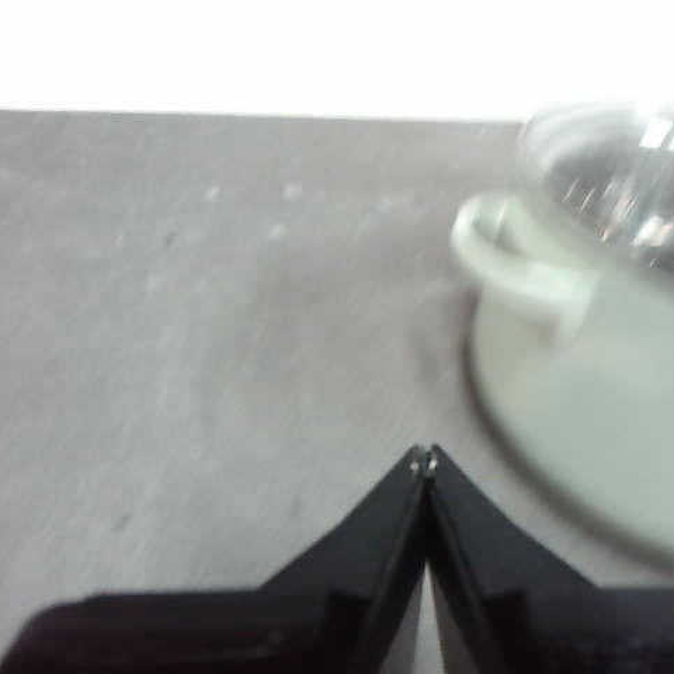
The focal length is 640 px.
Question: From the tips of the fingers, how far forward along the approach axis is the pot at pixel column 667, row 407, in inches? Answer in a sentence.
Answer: The forward distance from the fingertips along the approach axis to the pot at pixel column 667, row 407 is 3.7 in.

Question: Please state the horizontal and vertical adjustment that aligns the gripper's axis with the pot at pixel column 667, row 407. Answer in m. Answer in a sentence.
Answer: It's 0.089 m right and 0.034 m down in the gripper's frame.

